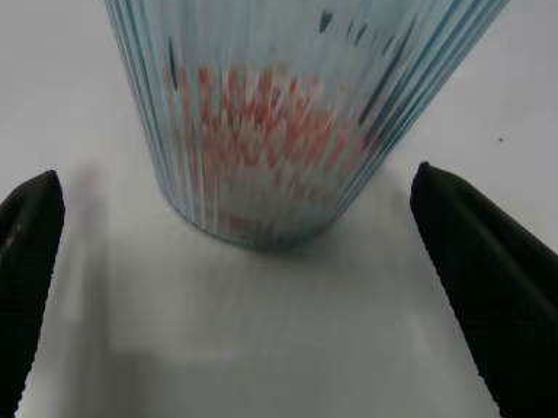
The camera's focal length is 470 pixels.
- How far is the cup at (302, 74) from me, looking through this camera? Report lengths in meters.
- 0.076 meters
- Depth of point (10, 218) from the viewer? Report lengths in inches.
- 3.6 inches
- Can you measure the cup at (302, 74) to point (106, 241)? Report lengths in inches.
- 3.7 inches
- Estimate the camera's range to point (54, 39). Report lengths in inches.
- 7.0 inches
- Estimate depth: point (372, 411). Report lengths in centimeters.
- 13.2 centimeters
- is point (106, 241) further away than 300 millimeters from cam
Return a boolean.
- false
